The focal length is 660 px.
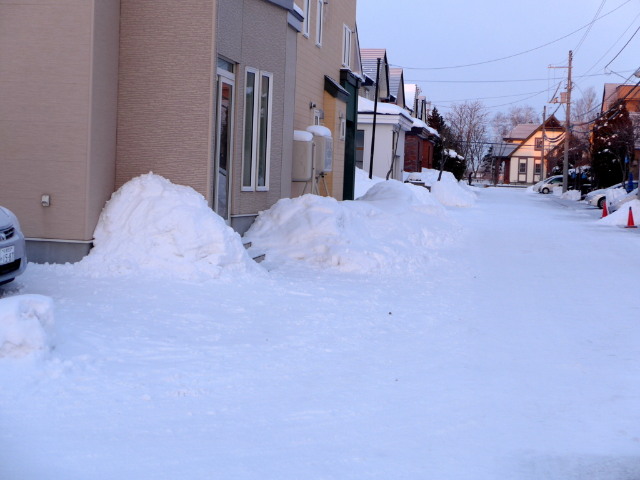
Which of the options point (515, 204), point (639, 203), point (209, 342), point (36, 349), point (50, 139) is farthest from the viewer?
point (515, 204)

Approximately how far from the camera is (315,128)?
45.9 feet

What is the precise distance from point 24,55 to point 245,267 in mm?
3733

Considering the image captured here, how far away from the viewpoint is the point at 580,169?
47125mm

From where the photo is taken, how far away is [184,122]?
893cm

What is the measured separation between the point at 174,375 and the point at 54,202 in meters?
4.34

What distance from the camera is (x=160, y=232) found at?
7.98 metres

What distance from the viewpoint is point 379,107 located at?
3111 centimetres

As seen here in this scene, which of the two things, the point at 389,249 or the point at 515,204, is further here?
the point at 515,204

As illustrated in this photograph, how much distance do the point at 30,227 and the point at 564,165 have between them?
144 feet

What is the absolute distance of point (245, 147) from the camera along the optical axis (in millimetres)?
10969

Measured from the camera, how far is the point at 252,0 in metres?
10.6

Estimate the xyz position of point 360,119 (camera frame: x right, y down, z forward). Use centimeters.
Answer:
(189, -564, 3092)

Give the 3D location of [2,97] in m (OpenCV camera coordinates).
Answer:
(-3.90, -1.75, 8.09)

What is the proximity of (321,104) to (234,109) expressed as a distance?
649cm

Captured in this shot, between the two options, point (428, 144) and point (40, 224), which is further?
point (428, 144)

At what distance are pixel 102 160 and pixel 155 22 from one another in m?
2.02

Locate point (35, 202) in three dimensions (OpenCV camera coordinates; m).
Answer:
(-3.50, -0.46, 8.12)

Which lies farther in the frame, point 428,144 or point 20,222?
point 428,144

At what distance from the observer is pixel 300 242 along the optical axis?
34.4ft

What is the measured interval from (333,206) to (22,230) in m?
5.05

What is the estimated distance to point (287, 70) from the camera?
12.4 metres

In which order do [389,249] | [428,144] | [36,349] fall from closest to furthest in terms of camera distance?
[36,349], [389,249], [428,144]
